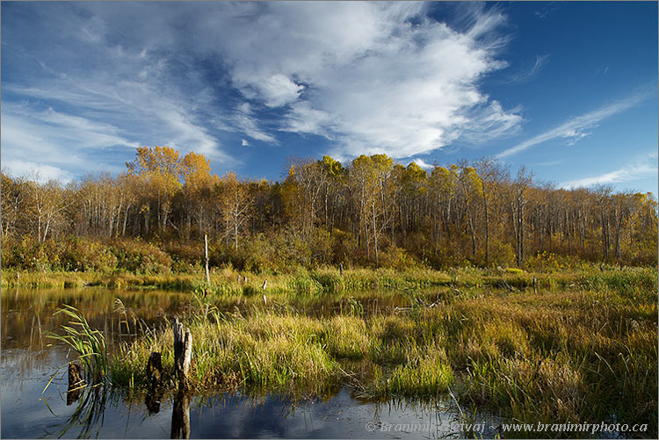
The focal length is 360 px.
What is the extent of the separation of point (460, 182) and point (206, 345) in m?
42.5

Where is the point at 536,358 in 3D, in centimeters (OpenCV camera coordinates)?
(347, 233, 607)

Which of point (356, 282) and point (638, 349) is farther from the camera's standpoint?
point (356, 282)

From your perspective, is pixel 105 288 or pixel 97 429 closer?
pixel 97 429

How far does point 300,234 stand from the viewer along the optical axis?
36375mm

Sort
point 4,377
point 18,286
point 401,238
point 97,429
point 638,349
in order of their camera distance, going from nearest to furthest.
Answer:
point 97,429 → point 638,349 → point 4,377 → point 18,286 → point 401,238

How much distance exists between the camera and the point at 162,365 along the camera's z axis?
237 inches

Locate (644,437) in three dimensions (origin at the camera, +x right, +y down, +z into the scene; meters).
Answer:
(3.69, 2.55, 4.24)

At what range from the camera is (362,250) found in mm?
37188

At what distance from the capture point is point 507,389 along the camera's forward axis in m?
5.14

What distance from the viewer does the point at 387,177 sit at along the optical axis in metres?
46.1

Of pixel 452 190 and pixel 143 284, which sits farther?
pixel 452 190

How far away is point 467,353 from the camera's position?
7.02 m

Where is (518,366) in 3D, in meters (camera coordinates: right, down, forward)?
(2.95, 2.29, 5.64)

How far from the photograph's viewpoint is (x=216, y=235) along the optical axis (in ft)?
136

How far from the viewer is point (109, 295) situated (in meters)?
19.2

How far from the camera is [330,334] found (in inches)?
352

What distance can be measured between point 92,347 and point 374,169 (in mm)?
35524

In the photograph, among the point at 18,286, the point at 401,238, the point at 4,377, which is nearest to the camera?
the point at 4,377

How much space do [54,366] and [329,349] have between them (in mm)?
5766

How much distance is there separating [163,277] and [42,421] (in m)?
21.4

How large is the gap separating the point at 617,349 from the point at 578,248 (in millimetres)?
45983

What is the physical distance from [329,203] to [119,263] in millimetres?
29047
